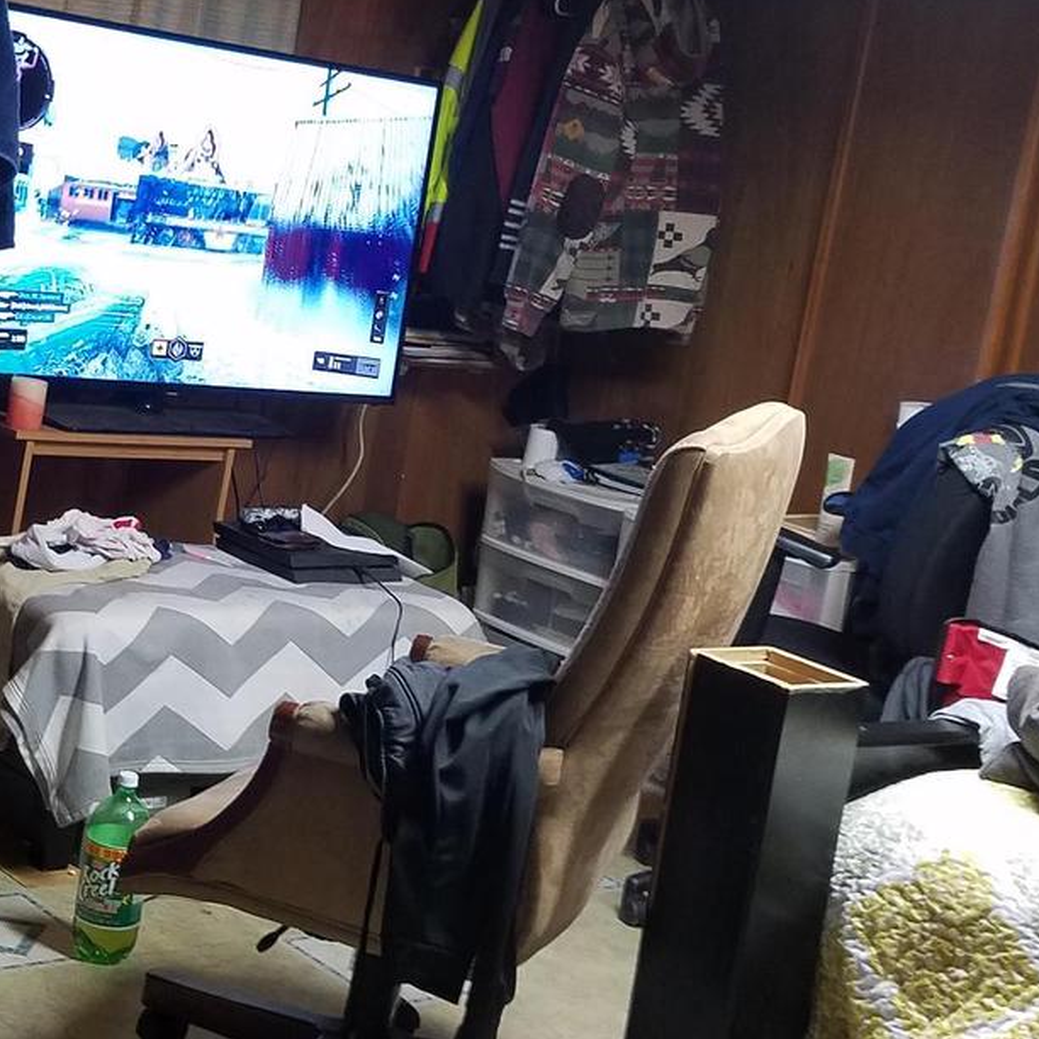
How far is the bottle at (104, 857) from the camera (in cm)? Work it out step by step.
Opposite edges: (121, 772), (102, 967)
True size ≈ 33.3 cm
Size in pixels = √((121 − 102)² + (967 − 772)²) = 196 px
Focal length ≈ 1960 px
Depth = focal length × true size ÷ size in pixels = 1960 × 33.3 ÷ 196 = 333.0 cm
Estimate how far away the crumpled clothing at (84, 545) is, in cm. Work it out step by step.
Opposite edges: (8, 546), (157, 546)
True size ≈ 31.4 cm
Size in pixels = 157 − 8 = 149 px
Depth = focal length × true size ÷ size in pixels = 1960 × 31.4 ÷ 149 = 413.0 cm
